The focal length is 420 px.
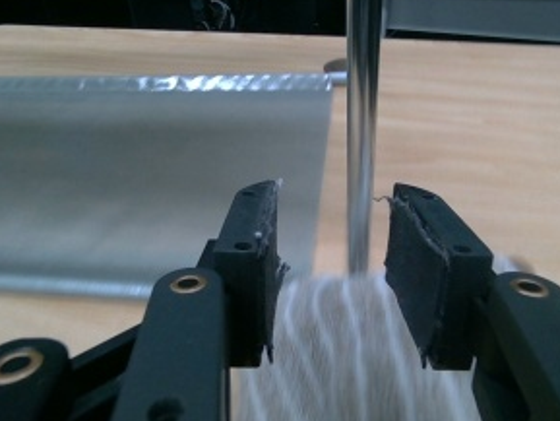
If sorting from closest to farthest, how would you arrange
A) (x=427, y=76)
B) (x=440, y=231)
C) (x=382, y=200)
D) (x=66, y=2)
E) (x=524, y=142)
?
(x=440, y=231)
(x=382, y=200)
(x=524, y=142)
(x=427, y=76)
(x=66, y=2)

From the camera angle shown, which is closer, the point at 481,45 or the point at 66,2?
the point at 481,45

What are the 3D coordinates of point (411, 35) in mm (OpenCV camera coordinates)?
(501, -661, 1557)

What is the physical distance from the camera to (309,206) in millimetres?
276

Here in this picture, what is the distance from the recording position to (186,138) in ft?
1.154

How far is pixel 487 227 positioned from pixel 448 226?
190 mm

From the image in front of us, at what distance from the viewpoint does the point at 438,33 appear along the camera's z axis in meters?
1.519

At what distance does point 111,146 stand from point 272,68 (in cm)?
18.7

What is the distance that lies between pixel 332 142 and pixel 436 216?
0.251 metres

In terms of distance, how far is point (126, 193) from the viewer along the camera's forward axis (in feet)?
1.000

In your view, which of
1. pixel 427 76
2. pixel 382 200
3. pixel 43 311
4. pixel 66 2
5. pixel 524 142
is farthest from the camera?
pixel 66 2

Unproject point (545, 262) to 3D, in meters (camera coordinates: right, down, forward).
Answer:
(0.146, 0.029, 0.224)

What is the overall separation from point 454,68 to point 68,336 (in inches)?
15.70

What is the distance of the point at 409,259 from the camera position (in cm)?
9.0

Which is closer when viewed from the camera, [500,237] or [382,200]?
[500,237]

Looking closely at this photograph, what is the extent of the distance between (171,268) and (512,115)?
0.965 feet

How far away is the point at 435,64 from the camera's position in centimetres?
42.2

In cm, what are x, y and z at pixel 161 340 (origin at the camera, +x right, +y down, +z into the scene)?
(-1.6, 1.8, 5.8)

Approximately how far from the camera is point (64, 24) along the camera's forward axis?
138.8 centimetres

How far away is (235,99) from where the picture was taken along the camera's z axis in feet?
1.305

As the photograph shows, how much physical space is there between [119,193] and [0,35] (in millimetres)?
460

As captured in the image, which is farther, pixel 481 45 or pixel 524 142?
pixel 481 45

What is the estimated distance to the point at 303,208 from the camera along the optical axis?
0.904 ft
